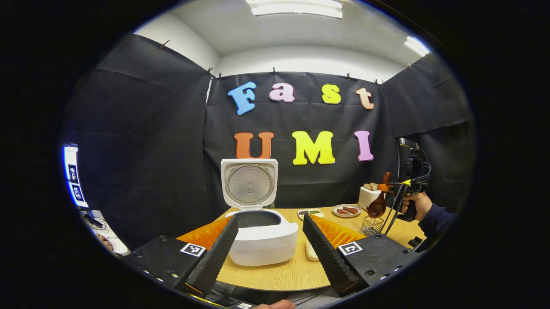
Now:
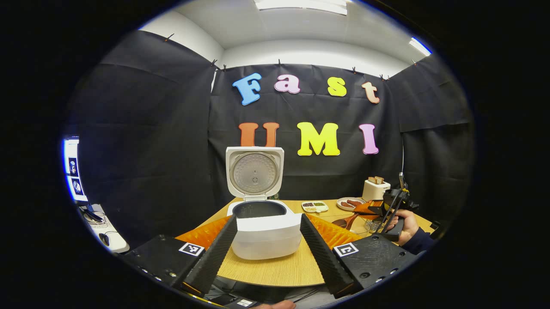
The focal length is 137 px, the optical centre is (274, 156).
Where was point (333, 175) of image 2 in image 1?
[329, 183]
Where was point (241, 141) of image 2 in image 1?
[236, 152]
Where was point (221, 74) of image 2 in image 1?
[216, 82]
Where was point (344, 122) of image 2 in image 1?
[339, 130]
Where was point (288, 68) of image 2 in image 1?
[282, 76]
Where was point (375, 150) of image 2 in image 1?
[370, 156]
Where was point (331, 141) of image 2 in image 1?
[326, 150]
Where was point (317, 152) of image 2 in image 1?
[312, 161]
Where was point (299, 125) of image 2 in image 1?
[294, 134]
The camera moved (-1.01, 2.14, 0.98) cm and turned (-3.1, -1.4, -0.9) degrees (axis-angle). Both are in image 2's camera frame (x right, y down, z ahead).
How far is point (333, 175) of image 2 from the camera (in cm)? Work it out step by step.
In image 1: (329, 183)
Lens distortion: small
Without the rotation = (329, 183) rotated by (3.1, 1.4, 0.9) degrees = (332, 176)
Shift in x = 332 - 333 = -1 px, too small to triangulate
Depth by eye ≈ 96.2 cm
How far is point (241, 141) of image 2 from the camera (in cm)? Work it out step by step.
In image 1: (236, 152)
Lens distortion: small
Without the rotation = (236, 152) rotated by (3.1, 1.4, 0.9) degrees = (240, 144)
Shift in y = 144 - 141 = 3 px, too small to triangulate
Depth by eye ≈ 99.7 cm
